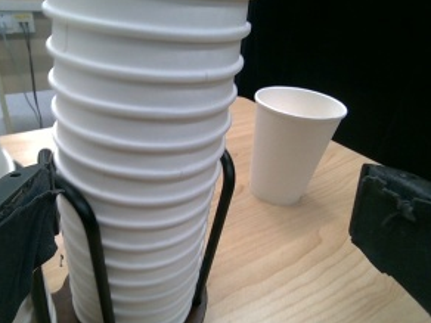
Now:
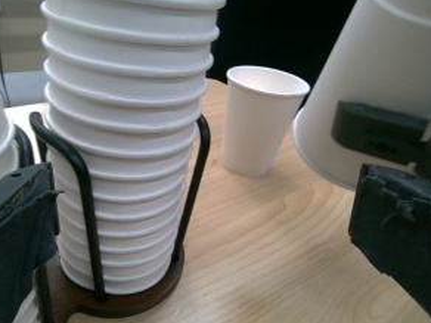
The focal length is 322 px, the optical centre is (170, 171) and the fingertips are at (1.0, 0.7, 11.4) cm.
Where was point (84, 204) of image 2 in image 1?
[92, 248]
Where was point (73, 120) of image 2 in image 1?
[80, 164]
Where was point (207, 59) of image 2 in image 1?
[230, 94]
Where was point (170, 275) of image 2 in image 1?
[191, 321]
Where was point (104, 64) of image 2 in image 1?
[110, 105]
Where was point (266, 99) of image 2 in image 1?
[298, 124]
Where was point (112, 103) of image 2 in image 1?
[121, 148]
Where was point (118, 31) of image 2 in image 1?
[126, 70]
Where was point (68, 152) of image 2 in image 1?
[75, 198]
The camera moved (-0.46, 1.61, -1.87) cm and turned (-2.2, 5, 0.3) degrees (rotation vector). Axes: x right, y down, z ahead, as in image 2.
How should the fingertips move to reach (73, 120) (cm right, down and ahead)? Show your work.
Match in image 1: (80, 164)
Lens distortion: small
Corrected for the turn = (80, 164) rotated by (2.2, -5, -0.3) degrees = (49, 152)
Disparity in y = 152 - 120 = 32 px
Pixels from centre = 152 - 171 = -19 px
Depth = (focal length * move down - pixels from centre * move ahead) / disparity = (322 * 1.61 - (-19) * (-1.87)) / 32 = (518.42 - 35.53) / 32 = 482.89 / 32 = 15.1 cm
Right of the camera = (x - centre x) * depth / focal length = (73 - 170) * 15.1 / 322 = -4.5 cm
Down from the camera = (y - centre y) * depth / focal length = (120 - 171) * 15.1 / 322 = -2.4 cm
From the fingertips = (right, down, depth) - fingertips = (-4.5, -2.4, 15.1) - (1.0, 0.7, 11.4) = (-5.5, -3.1, 3.7) cm
Between the fingers? no
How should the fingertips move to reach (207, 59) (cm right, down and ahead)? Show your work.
Match in image 1: (230, 94)
Lens distortion: small
Corrected for the turn = (230, 94) rotated by (2.2, -5, -0.3) degrees = (201, 82)
Disparity in y = 82 - 59 = 23 px
Pixels from centre = 82 - 171 = -89 px
Depth = (focal length * move down - pixels from centre * move ahead) / disparity = (322 * 1.61 - (-89) * (-1.87)) / 23 = (518.42 - 166.43) / 23 = 351.99 / 23 = 15.3 cm
Right of the camera = (x - centre x) * depth / focal length = (207 - 170) * 15.3 / 322 = 1.8 cm
Down from the camera = (y - centre y) * depth / focal length = (59 - 171) * 15.3 / 322 = -5.3 cm
From the fingertips = (right, down, depth) - fingertips = (1.8, -5.3, 15.3) - (1.0, 0.7, 11.4) = (0.8, -6.0, 3.9) cm
Between the fingers? no
